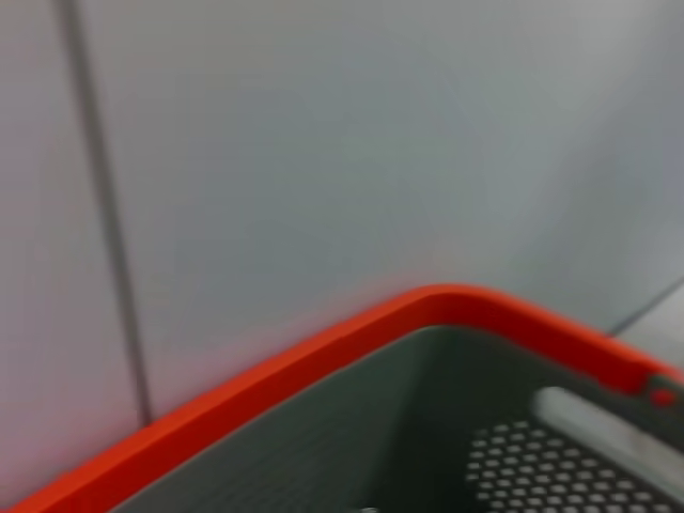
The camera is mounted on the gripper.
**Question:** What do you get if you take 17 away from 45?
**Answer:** Taking 17 away from 45 leaves 28.

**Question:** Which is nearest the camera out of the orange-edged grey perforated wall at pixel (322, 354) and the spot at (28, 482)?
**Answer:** spot at (28, 482)

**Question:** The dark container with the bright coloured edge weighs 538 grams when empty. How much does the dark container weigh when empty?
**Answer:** 538 grams

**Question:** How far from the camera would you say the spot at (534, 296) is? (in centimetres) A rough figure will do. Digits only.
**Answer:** 51

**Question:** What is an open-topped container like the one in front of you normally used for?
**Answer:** Holding or carrying things

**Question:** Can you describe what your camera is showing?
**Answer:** A close, slightly blurry view shows the corner of a dark grey container with a bright red rim and a perforated side, against a plain pale grey surface with dark seams.

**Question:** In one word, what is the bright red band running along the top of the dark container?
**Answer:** Rim

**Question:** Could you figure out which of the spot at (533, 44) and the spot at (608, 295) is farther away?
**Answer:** spot at (608, 295)

